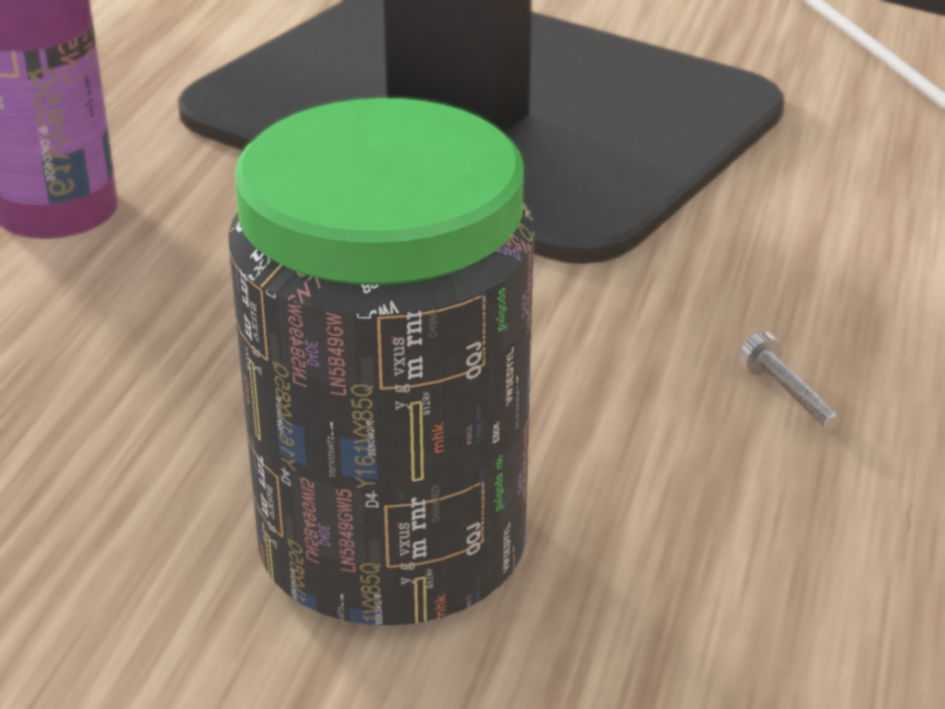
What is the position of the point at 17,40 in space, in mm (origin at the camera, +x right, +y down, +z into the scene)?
(-159, -110, 583)

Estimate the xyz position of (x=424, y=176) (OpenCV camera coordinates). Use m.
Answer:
(-0.012, -0.043, 0.409)

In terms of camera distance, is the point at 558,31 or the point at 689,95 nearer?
the point at 689,95

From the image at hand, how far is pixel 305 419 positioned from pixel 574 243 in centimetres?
21.4

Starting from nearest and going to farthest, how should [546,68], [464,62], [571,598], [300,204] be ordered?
1. [300,204]
2. [571,598]
3. [464,62]
4. [546,68]

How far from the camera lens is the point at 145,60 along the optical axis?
0.756 m

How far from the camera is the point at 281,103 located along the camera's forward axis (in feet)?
2.295

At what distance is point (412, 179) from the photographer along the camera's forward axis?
1.338 feet

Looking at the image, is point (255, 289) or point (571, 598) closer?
point (255, 289)

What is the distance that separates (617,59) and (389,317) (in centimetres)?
36.9

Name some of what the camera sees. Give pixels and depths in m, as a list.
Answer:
- bolt (768, 360): 0.551 m

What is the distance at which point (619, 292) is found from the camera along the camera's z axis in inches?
23.65

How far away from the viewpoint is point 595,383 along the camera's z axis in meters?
0.555

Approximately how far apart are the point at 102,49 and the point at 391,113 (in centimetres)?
36.9

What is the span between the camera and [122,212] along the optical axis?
646 mm

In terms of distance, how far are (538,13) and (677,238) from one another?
190mm

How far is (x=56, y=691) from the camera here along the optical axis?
1.452 ft

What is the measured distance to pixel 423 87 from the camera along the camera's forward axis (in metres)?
0.684
